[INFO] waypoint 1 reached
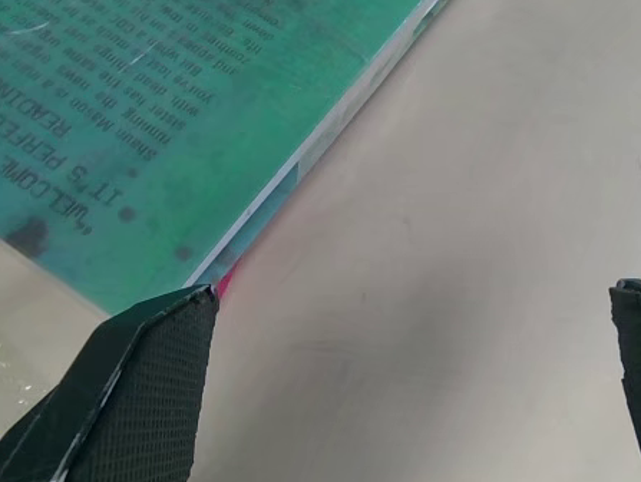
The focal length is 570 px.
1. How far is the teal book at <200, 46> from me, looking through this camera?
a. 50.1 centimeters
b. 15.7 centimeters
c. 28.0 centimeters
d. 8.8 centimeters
b
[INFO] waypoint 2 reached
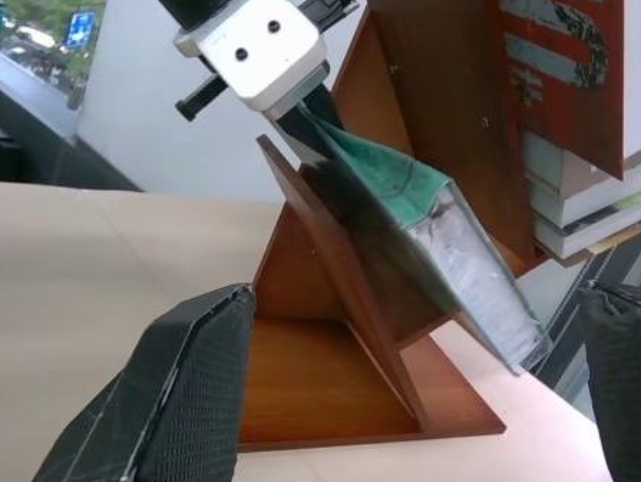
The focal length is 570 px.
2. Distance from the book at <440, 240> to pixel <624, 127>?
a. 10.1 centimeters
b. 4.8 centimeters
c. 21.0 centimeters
a
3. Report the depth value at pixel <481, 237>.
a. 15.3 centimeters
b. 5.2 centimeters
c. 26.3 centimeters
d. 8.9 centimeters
c
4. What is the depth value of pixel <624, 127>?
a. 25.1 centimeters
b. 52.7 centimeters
a
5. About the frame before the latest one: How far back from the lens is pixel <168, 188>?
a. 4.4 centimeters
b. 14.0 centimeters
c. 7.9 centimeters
b
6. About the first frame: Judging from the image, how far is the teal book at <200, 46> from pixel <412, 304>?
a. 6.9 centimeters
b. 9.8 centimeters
b
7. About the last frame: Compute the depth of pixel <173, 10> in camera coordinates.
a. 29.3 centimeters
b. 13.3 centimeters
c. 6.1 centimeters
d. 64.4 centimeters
a
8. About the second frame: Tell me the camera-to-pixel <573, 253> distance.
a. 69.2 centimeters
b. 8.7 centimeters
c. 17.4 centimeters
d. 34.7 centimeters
d
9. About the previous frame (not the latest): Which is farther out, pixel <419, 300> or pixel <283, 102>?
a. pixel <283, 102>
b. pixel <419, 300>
b
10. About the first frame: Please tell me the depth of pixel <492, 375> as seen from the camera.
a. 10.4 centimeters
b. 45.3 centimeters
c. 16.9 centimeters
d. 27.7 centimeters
c
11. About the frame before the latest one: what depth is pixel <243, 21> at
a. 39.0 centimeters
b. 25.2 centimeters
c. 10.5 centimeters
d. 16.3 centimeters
d
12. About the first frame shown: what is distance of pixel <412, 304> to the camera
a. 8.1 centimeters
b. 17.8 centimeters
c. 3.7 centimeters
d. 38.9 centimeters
b
